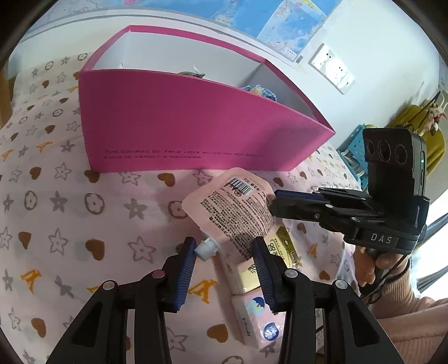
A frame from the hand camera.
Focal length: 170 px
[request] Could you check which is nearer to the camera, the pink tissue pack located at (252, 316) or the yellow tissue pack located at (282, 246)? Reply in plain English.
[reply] The pink tissue pack sits closer.
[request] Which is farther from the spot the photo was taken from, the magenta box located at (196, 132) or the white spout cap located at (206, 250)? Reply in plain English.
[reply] The magenta box, I'd say.
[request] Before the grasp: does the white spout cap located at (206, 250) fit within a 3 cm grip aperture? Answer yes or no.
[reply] yes
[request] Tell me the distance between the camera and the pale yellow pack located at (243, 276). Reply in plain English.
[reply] The pale yellow pack located at (243, 276) sits about 12.5 cm away.
